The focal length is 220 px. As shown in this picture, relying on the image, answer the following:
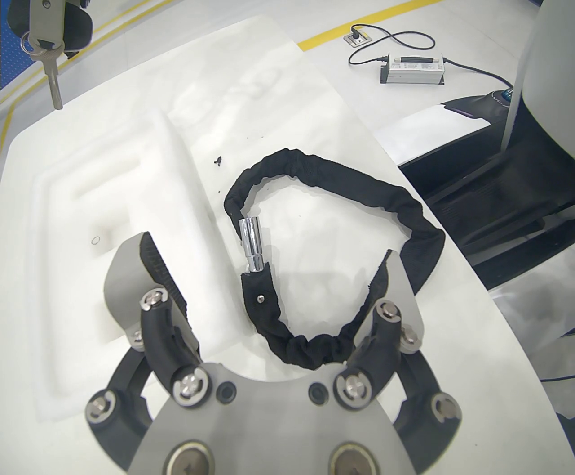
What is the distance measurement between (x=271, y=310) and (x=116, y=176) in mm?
248

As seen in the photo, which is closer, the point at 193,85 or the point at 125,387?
the point at 125,387

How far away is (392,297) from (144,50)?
7.690 feet

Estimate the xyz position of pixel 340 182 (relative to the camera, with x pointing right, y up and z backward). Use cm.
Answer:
(6.7, 5.9, -21.8)

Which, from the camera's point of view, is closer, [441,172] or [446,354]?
[446,354]

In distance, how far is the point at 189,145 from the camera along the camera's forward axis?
0.983ft

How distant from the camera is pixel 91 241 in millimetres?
230

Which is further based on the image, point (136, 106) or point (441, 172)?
point (441, 172)

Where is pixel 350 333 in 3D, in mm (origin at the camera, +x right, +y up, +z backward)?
(62, -75, -173)

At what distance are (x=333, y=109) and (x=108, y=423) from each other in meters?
0.339

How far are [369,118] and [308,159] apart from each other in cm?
94.8

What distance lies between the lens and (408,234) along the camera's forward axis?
20.6cm

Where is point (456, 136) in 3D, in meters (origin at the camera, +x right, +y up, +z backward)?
(0.415, 0.238, -0.464)

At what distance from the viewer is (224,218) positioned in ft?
0.816

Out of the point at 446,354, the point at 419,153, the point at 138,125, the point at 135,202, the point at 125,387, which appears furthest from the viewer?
the point at 419,153

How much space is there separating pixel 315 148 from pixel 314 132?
26 millimetres

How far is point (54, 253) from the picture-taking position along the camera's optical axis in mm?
232

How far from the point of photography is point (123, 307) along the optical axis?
0.083 meters

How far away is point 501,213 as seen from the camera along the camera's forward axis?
0.434 m

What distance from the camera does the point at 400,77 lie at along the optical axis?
956 millimetres

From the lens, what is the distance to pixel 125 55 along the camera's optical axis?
1597mm

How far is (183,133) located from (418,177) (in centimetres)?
50.8

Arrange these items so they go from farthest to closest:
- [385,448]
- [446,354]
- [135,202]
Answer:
[135,202], [446,354], [385,448]
